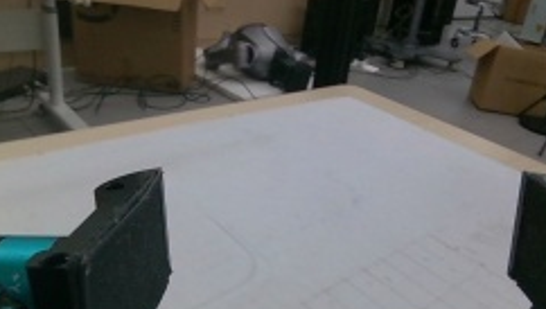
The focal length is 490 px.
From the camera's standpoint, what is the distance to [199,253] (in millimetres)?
325

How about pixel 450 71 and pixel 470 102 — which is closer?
pixel 470 102

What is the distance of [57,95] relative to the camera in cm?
192.7

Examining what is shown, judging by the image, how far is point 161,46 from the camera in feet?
7.522

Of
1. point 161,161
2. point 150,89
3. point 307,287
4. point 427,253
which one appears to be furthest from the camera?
point 150,89

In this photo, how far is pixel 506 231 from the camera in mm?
395

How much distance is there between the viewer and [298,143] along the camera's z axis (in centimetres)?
50.8

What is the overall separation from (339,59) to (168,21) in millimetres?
1068

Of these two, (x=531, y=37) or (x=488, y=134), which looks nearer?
(x=488, y=134)

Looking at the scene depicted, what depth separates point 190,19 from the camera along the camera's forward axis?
2.333m

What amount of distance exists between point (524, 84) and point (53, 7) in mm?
2349

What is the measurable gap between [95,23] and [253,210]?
2.122 meters

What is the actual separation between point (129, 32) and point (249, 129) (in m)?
1.926

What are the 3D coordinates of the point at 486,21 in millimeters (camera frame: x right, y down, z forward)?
(1837, -1145, 4187)

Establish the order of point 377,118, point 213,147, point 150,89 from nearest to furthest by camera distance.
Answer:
point 213,147 → point 377,118 → point 150,89

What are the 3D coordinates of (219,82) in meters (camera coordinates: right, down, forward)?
(-0.270, -0.369, 2.554)

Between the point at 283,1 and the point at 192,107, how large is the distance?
129.4cm

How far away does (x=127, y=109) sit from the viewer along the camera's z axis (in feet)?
7.057

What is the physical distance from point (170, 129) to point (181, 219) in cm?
16.0

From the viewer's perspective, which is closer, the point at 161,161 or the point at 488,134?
the point at 161,161

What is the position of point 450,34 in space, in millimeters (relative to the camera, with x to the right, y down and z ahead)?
(1499, -1009, 4123)

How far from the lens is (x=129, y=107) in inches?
86.13

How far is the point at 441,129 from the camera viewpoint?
2.112ft
